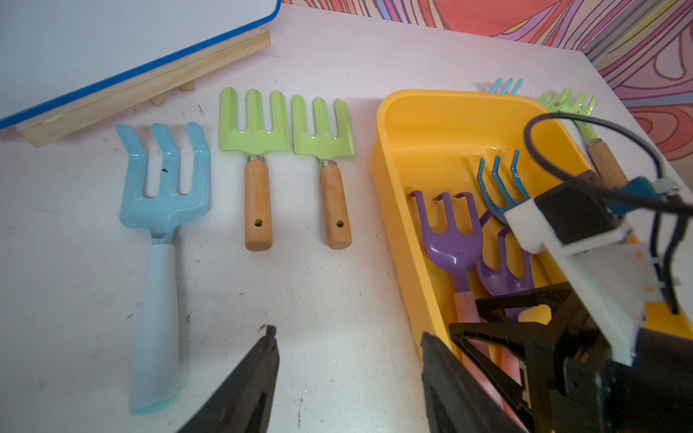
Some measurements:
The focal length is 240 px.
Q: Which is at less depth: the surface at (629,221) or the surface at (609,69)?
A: The surface at (629,221)
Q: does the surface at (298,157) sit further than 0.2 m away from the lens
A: Yes
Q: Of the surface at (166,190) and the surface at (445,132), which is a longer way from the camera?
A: The surface at (445,132)
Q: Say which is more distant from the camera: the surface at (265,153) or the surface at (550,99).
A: The surface at (550,99)
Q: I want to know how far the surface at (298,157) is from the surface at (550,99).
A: Around 0.482 m
